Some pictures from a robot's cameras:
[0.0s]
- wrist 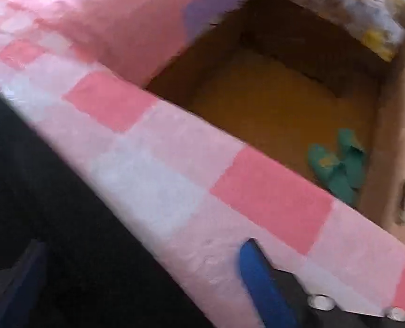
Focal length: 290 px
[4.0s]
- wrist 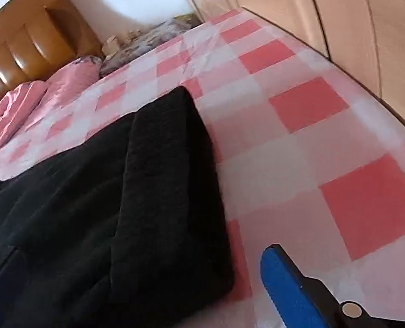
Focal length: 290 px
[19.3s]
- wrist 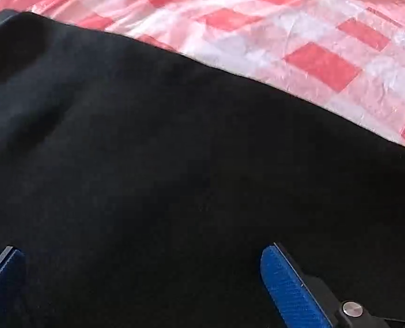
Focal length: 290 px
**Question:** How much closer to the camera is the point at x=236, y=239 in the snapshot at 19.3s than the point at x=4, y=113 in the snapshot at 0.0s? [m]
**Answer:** 0.028

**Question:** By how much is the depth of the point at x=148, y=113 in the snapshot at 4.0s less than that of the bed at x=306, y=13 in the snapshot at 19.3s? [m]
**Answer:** 0.051

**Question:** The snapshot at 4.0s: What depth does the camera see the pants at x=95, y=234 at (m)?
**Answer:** 0.198

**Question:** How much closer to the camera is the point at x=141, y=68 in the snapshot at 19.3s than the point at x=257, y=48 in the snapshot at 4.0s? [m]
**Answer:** 0.146

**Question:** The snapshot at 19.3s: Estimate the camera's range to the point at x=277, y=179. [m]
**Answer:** 0.146

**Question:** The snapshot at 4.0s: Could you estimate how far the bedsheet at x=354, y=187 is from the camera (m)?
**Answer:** 0.167

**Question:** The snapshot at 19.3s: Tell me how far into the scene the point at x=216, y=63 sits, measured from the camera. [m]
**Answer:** 0.233

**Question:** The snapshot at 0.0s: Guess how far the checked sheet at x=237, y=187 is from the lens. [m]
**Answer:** 0.139

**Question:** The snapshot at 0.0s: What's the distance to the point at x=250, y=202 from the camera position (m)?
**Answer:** 0.136

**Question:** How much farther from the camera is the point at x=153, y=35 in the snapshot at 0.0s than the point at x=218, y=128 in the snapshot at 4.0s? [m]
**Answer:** 0.371

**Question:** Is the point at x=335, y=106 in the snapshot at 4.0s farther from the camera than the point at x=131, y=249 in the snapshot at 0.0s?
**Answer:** Yes.

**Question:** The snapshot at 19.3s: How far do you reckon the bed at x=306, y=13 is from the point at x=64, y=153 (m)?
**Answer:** 0.309

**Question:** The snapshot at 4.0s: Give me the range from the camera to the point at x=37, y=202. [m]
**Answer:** 0.258

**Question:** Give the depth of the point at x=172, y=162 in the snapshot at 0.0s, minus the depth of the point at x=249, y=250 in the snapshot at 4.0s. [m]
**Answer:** -0.024

